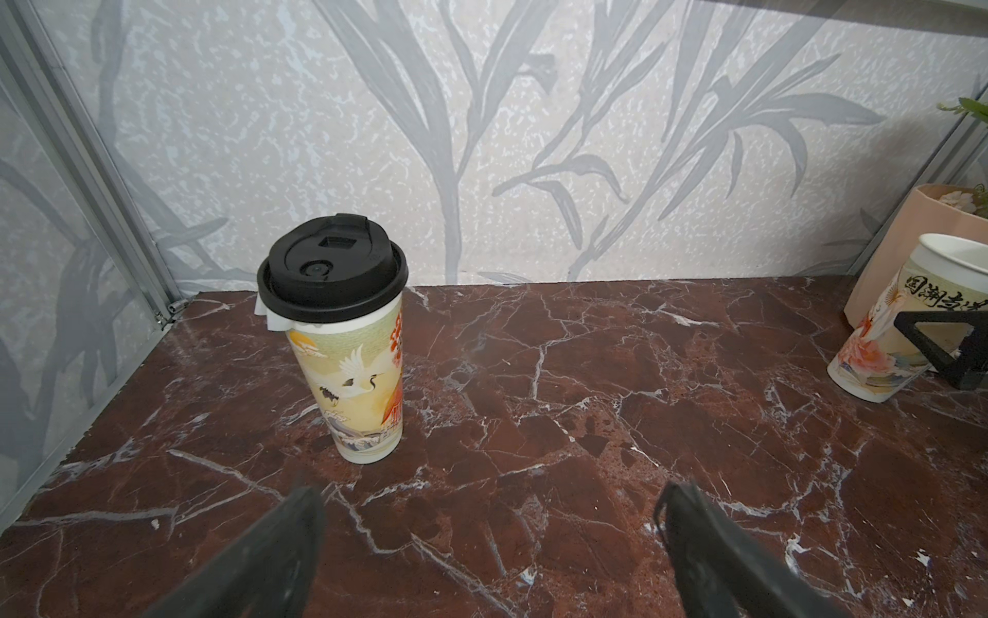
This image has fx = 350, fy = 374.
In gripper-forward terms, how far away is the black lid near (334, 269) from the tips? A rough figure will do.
13 centimeters
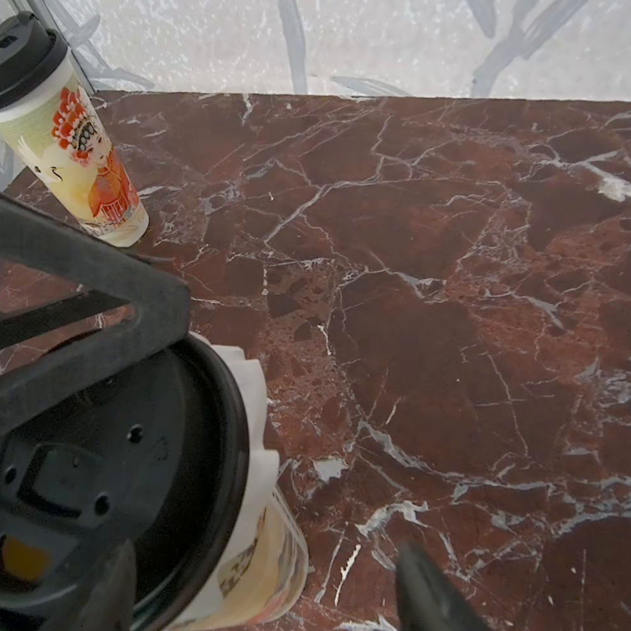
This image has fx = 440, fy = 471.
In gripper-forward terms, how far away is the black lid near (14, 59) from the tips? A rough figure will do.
30 centimeters
